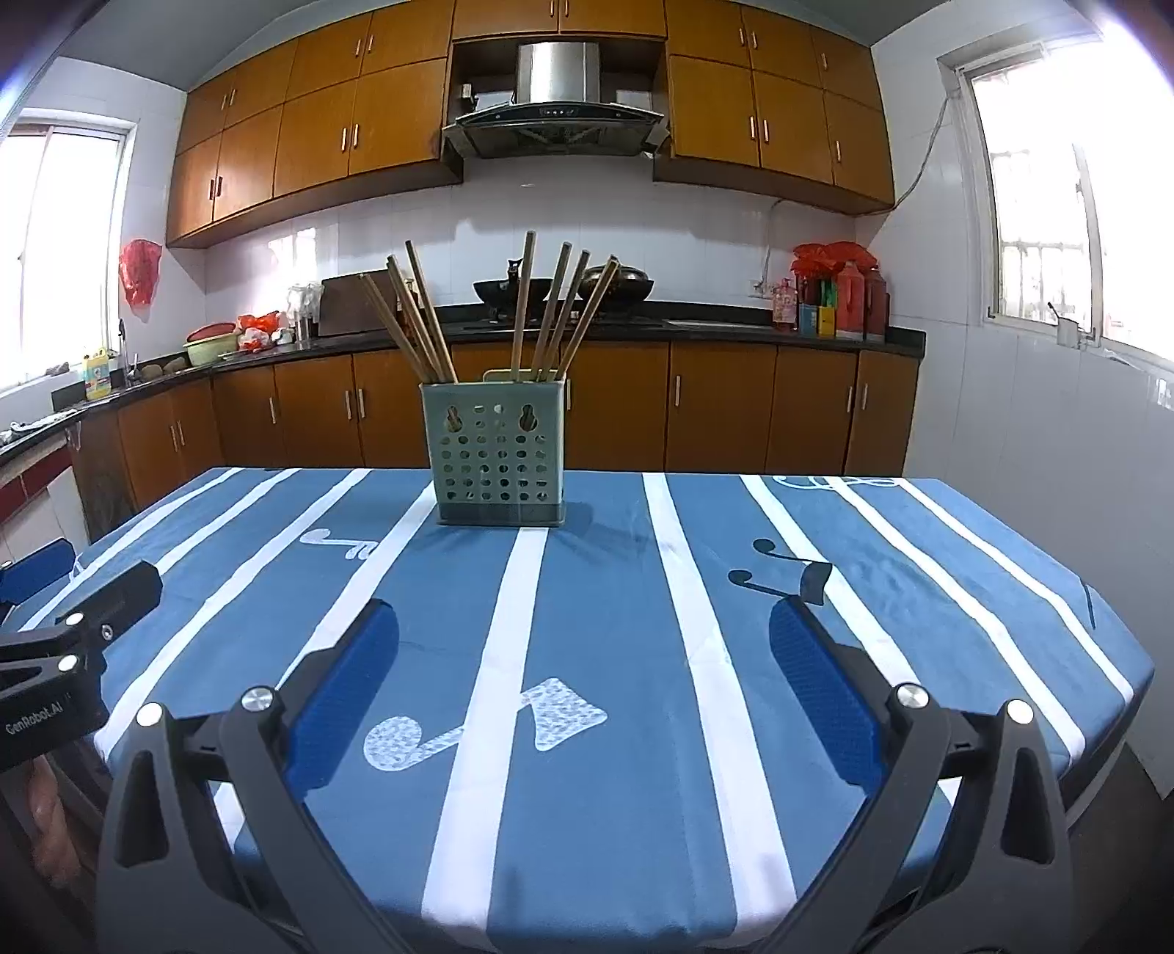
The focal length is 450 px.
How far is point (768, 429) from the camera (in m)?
1.613
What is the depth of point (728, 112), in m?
1.322
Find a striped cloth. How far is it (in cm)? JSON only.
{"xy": [585, 756], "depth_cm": 20.0}
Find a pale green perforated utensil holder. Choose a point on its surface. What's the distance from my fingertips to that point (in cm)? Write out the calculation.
Where the fingertips would meet: at (588, 603), depth ≈ 12.9 cm
Pale green perforated utensil holder: at (495, 432), depth ≈ 40.4 cm
Ahead = object depth - fingertip depth = 40.4 - 12.9 = 27.5 cm
Right of the fingertips ≈ -8.2 cm
Down from the fingertips ≈ -7.8 cm
Total distance = √(ahead² + right² + down²) = √(27.5² + (-8.2)² + (-7.8)²) = 29.7 cm
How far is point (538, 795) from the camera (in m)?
0.176
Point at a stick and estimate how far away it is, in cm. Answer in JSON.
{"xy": [585, 319], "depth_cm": 35.5}
